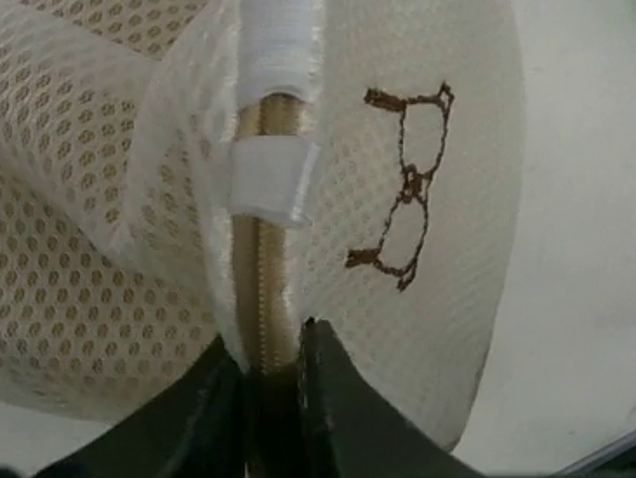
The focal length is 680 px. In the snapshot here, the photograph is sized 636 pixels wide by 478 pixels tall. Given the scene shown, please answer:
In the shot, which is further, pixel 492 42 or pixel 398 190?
pixel 492 42

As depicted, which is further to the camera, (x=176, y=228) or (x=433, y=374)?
(x=433, y=374)

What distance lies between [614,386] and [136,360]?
0.450m

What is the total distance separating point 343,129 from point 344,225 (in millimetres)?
22

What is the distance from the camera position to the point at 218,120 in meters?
0.116

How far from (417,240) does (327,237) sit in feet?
0.132

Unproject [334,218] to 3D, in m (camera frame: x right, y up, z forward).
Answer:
(0.004, 0.005, 0.151)

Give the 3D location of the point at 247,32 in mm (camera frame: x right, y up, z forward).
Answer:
(-12, 36, 116)

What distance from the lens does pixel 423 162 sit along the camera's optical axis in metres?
0.177

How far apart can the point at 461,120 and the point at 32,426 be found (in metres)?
0.178

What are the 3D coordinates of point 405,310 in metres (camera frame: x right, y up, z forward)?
(0.023, -0.019, 0.180)

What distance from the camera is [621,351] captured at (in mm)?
509

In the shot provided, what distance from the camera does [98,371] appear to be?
16.3cm

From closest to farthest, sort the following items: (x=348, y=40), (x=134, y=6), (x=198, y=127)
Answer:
(x=198, y=127) < (x=348, y=40) < (x=134, y=6)

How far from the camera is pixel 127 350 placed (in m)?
0.160

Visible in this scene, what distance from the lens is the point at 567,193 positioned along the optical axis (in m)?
0.428

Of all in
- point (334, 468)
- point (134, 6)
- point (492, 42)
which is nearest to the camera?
point (334, 468)

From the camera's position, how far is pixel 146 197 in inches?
5.37

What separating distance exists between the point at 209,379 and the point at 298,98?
0.048 metres

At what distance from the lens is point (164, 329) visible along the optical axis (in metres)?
0.156

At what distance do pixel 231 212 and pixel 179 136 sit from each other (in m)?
0.020

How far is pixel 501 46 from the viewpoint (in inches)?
7.84

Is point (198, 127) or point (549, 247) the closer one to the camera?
point (198, 127)
